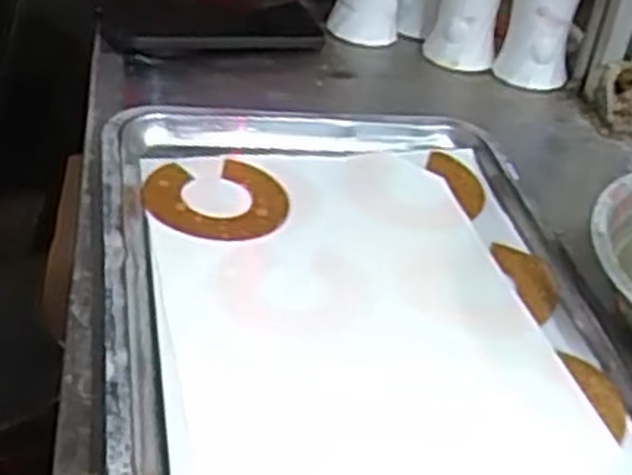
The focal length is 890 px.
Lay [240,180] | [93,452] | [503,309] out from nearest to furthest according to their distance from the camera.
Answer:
[93,452] → [503,309] → [240,180]

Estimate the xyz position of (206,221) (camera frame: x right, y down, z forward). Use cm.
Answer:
(-6.2, -0.9, 51.5)

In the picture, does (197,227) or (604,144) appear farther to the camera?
(604,144)

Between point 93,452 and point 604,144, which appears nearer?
point 93,452

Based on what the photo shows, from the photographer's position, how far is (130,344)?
40.4cm

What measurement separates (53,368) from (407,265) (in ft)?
0.877

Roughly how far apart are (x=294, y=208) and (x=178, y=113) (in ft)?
0.342

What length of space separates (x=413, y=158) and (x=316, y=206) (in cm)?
8.7

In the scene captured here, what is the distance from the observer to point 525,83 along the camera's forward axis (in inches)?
28.70

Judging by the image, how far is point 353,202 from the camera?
0.555 meters

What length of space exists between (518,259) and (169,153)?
8.87 inches

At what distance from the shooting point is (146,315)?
444 mm

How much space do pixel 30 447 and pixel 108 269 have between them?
0.618 feet

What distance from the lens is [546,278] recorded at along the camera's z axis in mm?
499

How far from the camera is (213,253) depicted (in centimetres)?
49.5

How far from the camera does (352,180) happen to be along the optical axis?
0.581m

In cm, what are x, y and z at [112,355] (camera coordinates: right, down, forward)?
(-8.9, 5.2, 39.1)

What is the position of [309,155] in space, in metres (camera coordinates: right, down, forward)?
(-0.004, -0.054, 0.595)

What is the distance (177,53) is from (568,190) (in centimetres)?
31.4

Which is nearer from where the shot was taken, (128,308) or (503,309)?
(128,308)

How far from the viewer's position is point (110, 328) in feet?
1.339

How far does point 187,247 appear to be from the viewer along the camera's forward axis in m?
0.499

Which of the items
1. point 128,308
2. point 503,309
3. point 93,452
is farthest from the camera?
point 503,309
